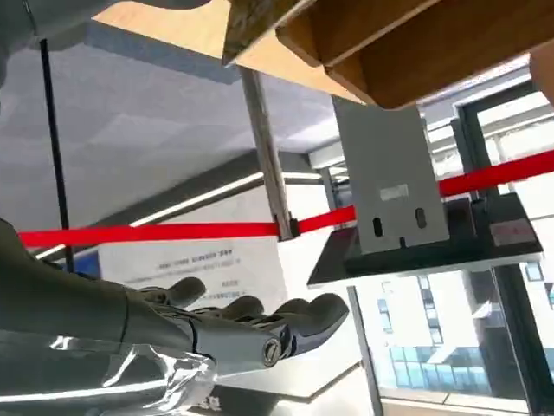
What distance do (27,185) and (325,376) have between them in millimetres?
2971

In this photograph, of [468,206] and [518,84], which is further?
[518,84]

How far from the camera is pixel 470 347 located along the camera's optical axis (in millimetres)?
3557

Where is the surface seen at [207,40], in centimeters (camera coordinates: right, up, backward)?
(-6.1, 14.6, -32.2)

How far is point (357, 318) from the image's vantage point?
382.4 cm

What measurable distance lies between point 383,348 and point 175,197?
272.1 cm

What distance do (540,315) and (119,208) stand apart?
13.929 feet

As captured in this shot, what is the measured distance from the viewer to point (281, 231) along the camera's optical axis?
1394 millimetres

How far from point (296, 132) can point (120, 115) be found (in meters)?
1.480

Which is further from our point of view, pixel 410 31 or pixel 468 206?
pixel 468 206

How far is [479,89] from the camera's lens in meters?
2.948

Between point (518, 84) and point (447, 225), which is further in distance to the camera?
point (518, 84)

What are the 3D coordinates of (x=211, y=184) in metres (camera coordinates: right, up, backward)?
(-0.647, 0.234, -3.640)

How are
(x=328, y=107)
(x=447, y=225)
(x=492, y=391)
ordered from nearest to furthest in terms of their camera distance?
(x=447, y=225), (x=328, y=107), (x=492, y=391)

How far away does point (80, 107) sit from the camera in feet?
6.407

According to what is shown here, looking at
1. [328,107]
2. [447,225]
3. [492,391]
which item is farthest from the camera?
[492,391]

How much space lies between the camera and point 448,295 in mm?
3679

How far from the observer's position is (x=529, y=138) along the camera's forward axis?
3.496 m

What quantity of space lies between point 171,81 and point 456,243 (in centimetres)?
158.9

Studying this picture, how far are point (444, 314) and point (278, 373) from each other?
5.597 ft

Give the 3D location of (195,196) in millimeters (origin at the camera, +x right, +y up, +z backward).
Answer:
(-837, 119, -3755)

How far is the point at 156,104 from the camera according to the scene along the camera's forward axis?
6.916ft

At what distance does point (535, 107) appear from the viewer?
318.9 cm
